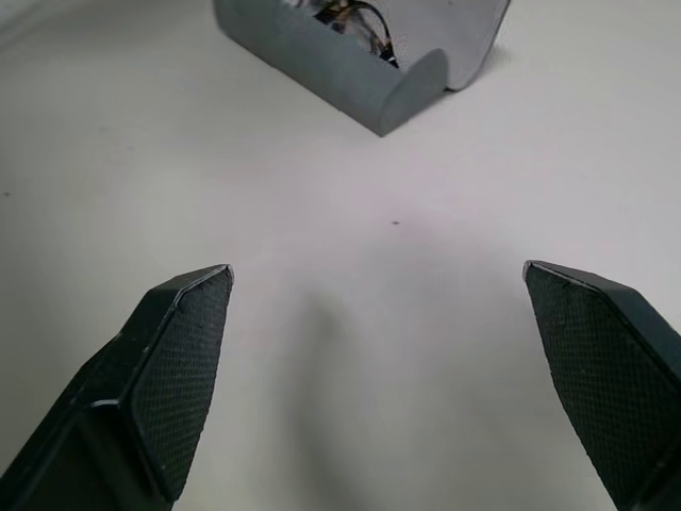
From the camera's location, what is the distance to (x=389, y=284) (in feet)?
0.547

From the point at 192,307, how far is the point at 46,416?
2.8cm

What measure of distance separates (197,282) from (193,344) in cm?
1.2

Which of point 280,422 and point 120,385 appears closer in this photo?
point 120,385

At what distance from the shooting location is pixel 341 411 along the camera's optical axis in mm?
139

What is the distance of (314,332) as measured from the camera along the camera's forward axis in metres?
0.155

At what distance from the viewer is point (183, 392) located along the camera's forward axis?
0.234ft

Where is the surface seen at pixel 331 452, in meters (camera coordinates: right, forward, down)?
(-0.001, 0.131, 0.062)

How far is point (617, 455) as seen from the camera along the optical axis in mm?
67

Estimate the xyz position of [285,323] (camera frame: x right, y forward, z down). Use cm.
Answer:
(-1.9, 15.7, 2.6)

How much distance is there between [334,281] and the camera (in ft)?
0.555

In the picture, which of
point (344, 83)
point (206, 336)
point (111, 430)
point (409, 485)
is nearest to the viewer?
point (111, 430)

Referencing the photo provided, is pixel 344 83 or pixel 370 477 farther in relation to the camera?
pixel 344 83

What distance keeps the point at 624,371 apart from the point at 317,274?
118mm

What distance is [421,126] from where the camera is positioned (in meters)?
0.230

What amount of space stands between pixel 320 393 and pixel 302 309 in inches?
1.31

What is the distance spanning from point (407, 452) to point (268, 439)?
0.043m

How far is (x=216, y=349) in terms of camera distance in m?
0.090

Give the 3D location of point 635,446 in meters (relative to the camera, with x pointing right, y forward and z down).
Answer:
(0.046, 0.064, 0.030)

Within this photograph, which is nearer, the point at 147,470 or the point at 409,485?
the point at 147,470

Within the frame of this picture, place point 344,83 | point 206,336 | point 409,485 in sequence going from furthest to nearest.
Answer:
point 344,83 > point 409,485 > point 206,336

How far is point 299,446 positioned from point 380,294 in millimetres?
63

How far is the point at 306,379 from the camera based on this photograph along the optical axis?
0.145 m
